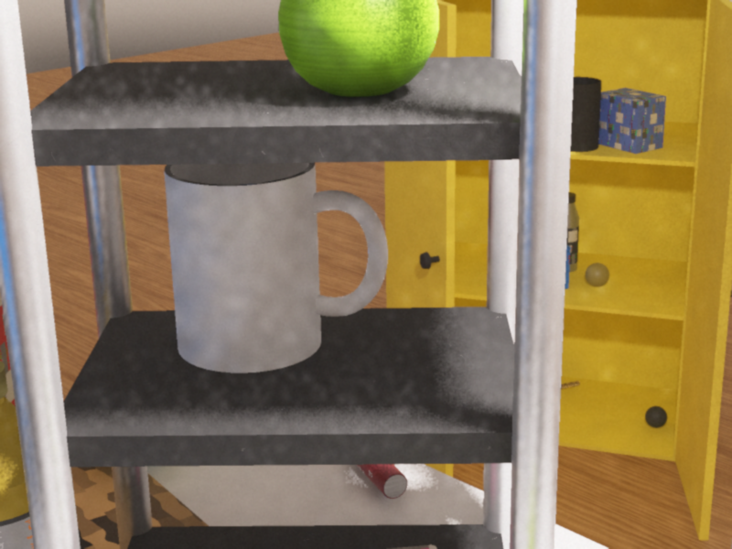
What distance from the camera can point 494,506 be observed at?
724 millimetres

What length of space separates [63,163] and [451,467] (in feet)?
5.235

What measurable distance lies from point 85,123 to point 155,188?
3337 mm

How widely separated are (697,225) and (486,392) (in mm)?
1427

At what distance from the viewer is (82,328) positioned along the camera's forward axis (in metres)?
2.738

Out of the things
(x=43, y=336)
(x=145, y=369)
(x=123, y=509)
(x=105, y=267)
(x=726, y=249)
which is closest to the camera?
(x=43, y=336)

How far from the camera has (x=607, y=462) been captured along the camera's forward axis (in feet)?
6.954

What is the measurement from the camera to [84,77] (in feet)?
1.995

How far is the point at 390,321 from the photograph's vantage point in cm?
67.2

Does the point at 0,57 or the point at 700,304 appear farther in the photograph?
the point at 700,304

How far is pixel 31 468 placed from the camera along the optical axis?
1.793 feet

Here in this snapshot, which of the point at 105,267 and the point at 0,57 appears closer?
the point at 0,57

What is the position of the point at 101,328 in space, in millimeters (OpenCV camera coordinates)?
(-149, 30, 690)

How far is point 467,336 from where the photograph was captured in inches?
25.62

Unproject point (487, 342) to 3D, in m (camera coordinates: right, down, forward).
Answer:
(0.064, 0.036, 0.642)

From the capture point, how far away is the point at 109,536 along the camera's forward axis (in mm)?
762

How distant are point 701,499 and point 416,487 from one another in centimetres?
117.5
